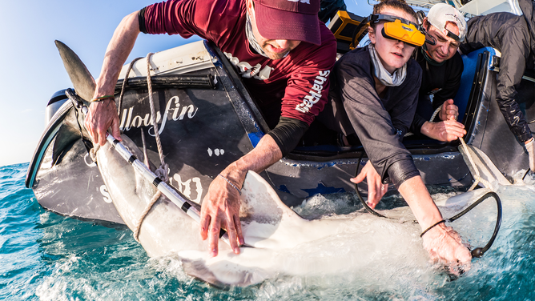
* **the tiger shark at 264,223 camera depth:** 1.3m
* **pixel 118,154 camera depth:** 1.5m
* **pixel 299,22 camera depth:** 1.4m
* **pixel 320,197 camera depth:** 1.8m
